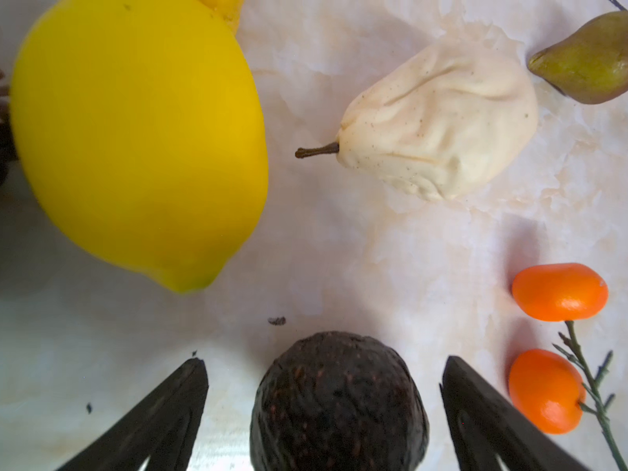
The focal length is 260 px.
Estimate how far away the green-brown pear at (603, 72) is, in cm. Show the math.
Real span ≈ 5.2 cm
Edge pixels: (577, 30), (618, 96)
Span in pixels = √((618 - 577)² + (96 - 30)²) = 78 px
Depth = focal length × real span / span in pixels = 260 × 5.2 / 78 = 17.3 cm
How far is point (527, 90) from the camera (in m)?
0.104
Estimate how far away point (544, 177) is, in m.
0.200
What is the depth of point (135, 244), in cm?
6.5
